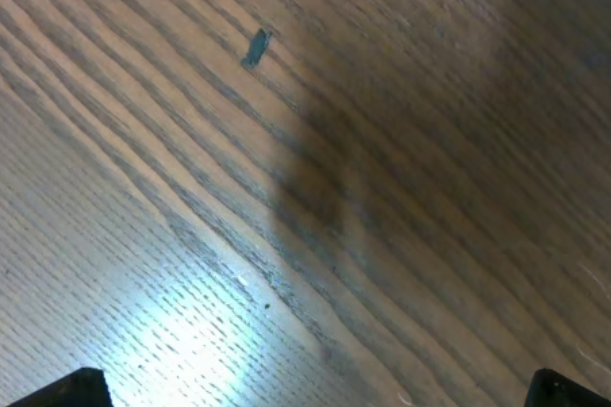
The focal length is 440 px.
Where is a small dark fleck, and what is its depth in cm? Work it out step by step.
Pixel: (258, 43)
Edges: (246, 68), (266, 31)
Apparent span = √((266 − 246)² + (68 − 31)²) = 42 px
Physical span ≈ 1.5 cm
Distance = focal length × physical span ÷ apparent span = 440 × 1.5 ÷ 42 = 15.7 cm
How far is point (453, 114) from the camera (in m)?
0.164
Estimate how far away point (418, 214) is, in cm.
16.9
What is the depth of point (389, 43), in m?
0.161
